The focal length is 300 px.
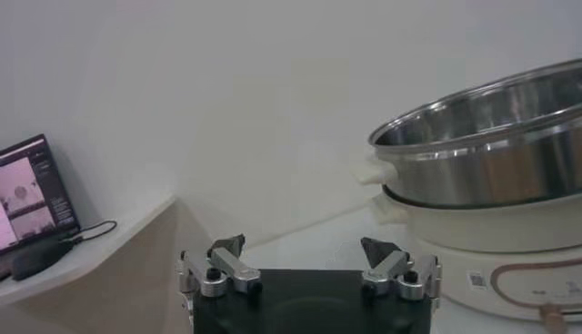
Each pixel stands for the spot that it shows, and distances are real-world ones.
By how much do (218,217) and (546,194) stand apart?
68.9cm

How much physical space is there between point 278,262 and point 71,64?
0.71 metres

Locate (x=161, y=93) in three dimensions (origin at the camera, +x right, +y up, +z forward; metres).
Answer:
(-0.323, 0.197, 0.745)

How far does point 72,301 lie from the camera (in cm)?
88.3

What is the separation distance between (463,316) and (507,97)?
33.3 centimetres

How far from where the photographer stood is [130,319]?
2.893 feet

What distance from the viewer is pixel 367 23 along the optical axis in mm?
684

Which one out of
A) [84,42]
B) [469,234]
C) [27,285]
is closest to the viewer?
[469,234]

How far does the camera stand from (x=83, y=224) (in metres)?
0.83

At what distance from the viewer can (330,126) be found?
0.74 m

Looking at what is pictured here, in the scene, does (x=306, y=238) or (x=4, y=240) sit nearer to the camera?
(x=306, y=238)

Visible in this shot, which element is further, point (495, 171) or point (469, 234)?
point (469, 234)

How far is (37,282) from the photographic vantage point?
0.46 meters

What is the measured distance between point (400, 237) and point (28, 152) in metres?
0.92

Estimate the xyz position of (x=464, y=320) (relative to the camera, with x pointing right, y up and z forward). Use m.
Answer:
(0.206, -0.177, 0.353)

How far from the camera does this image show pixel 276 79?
72.2cm

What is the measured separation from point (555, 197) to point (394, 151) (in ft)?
0.50

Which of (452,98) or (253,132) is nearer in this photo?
(452,98)

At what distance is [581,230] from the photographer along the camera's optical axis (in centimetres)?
27.4

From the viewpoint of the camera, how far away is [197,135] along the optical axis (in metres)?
0.76

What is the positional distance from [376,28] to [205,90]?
428mm

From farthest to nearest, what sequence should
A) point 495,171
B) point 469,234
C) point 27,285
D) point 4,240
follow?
point 4,240 > point 27,285 > point 469,234 > point 495,171

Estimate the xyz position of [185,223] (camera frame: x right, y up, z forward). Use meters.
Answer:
(-0.287, -0.140, 0.811)
